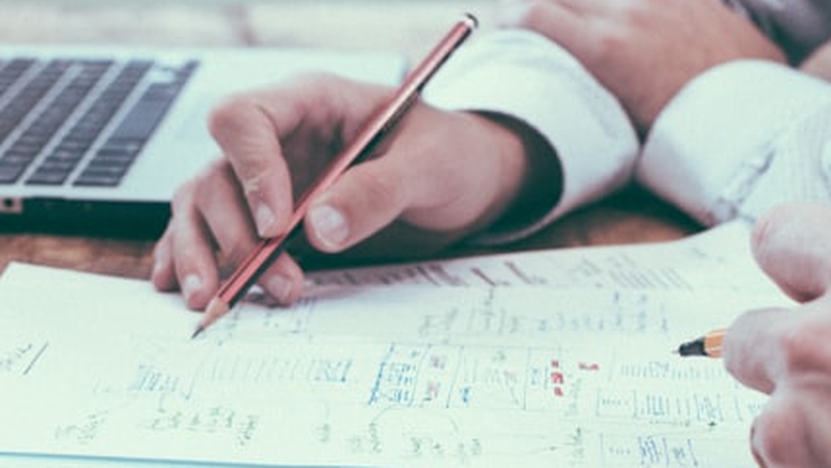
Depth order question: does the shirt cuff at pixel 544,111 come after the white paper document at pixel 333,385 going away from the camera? yep
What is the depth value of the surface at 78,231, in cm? 56.3 centimeters
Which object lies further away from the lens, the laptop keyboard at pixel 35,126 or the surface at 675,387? the laptop keyboard at pixel 35,126
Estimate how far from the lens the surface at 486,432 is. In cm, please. 41.2 centimeters
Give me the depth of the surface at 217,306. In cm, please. 47.3 centimeters
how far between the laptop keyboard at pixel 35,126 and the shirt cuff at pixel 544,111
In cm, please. 21.0 centimeters
